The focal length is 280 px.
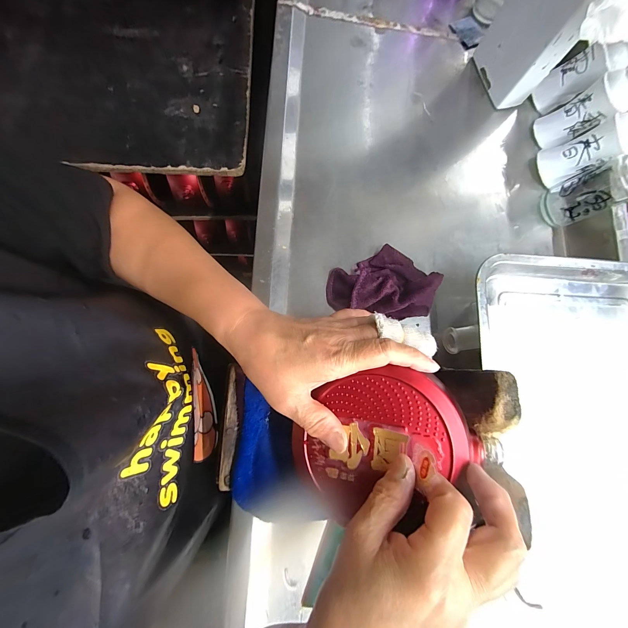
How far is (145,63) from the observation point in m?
0.451

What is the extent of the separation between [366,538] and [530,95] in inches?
25.13

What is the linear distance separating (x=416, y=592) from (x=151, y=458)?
7.70 inches

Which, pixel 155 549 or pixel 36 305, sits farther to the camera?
pixel 155 549

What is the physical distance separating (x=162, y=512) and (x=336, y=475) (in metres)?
0.140

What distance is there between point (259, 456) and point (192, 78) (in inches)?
21.98

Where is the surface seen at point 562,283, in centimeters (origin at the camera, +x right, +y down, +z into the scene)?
(29.6, -3.6, 33.6)

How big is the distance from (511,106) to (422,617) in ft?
2.042

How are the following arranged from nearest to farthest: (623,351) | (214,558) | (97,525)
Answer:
(97,525)
(214,558)
(623,351)

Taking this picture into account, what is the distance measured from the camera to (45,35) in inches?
17.38

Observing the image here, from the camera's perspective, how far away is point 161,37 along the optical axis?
0.452 metres

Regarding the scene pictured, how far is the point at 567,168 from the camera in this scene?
1.311 ft

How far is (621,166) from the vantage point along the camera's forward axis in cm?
35.1

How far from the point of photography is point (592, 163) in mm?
379

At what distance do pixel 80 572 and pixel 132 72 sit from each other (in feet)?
2.060

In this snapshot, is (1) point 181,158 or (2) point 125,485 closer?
(2) point 125,485

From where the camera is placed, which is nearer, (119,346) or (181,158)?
(119,346)

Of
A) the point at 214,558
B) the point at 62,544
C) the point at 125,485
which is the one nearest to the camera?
the point at 62,544

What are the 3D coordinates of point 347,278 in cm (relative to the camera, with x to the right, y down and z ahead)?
(4.1, -4.3, 34.5)

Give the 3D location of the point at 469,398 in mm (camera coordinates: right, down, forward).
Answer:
(131, 71, 238)

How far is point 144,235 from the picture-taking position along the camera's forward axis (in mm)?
254

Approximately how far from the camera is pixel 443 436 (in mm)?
204

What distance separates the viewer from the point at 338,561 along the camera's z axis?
16.4 cm
